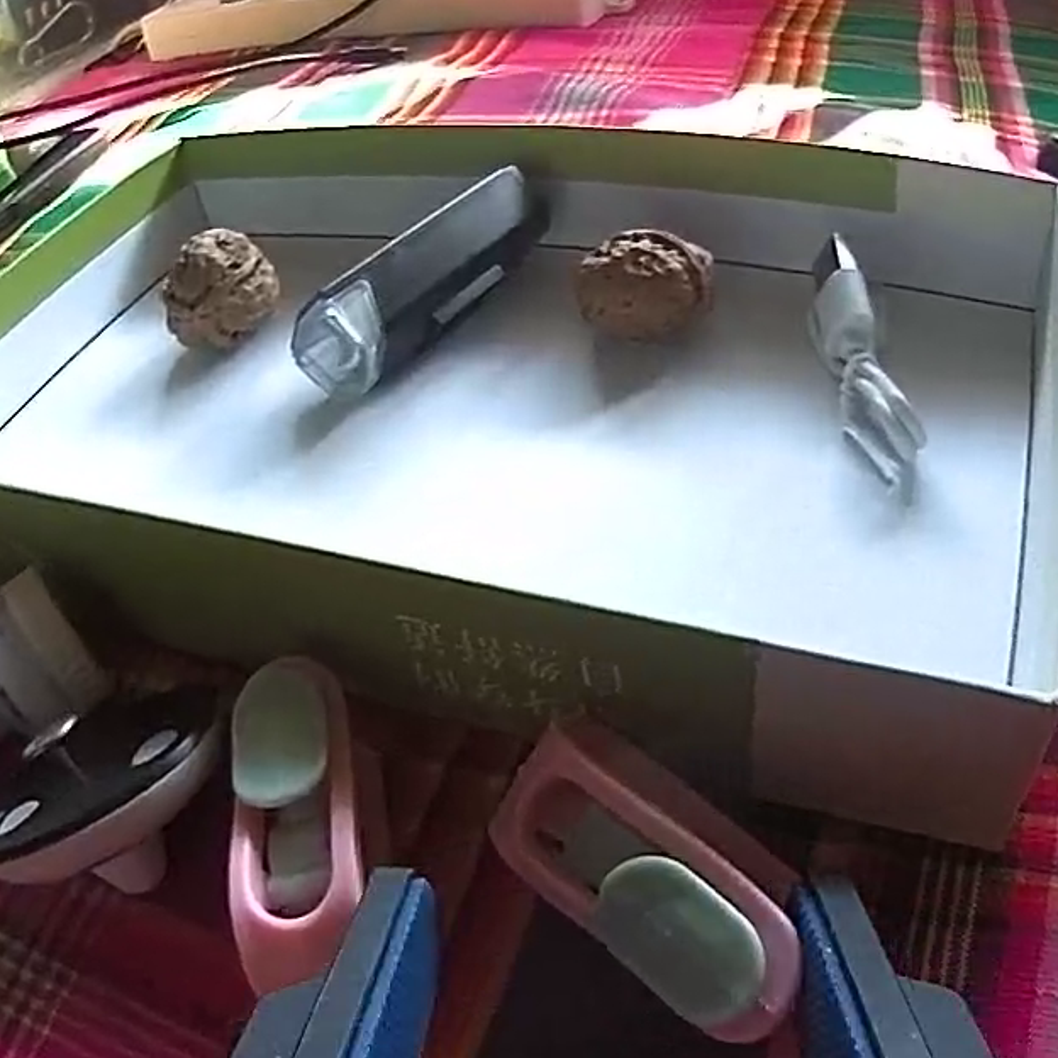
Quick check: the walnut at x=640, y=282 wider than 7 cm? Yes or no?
no
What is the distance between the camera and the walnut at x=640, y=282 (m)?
0.206 m
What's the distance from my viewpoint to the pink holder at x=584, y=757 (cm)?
12.6 cm
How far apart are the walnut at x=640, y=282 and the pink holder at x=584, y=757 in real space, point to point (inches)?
4.7 in
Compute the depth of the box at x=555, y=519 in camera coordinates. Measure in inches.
7.6 in
